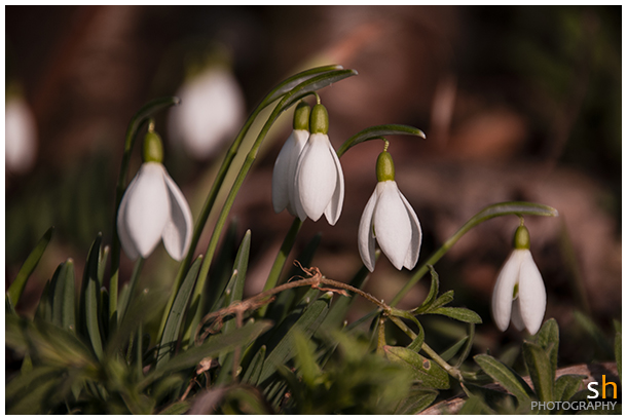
Edge to edge, how wide is the snowdrop flower at pixel (153,208)? Approximately 0.6 in.
Tell which is farther away: the curved green stem at pixel (225,169) or the green leaf at pixel (209,349). The curved green stem is further.
distance from camera to the snowdrop flower at pixel (153,208)? The depth is 6.0 in.
How long is the snowdrop flower at pixel (153,208)? That's around 1.1 in.
